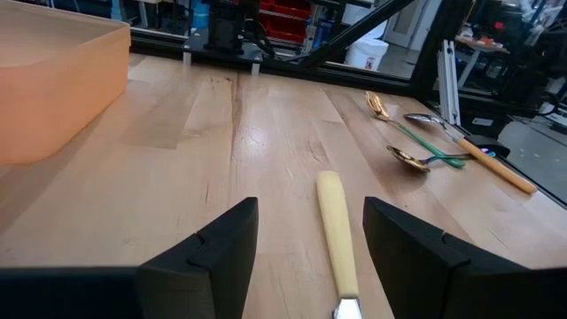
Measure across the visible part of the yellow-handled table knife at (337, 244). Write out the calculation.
True size ≈ 1.5 cm
Endpoints: (327, 246), (351, 243)
Size in pixels = √((351 - 327)² + (246 - 243)²) = 24 px
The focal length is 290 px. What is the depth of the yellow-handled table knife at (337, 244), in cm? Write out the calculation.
Distance from the camera = focal length · true size / size in pixels = 290 · 1.5 / 24 = 18.1 cm
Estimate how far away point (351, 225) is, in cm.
20.3
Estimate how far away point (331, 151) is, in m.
0.29
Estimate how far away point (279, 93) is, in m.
0.41
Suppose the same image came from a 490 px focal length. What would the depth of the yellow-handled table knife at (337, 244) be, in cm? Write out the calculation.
Distance from the camera = focal length · true size / size in pixels = 490 · 1.5 / 24 = 30.6 cm
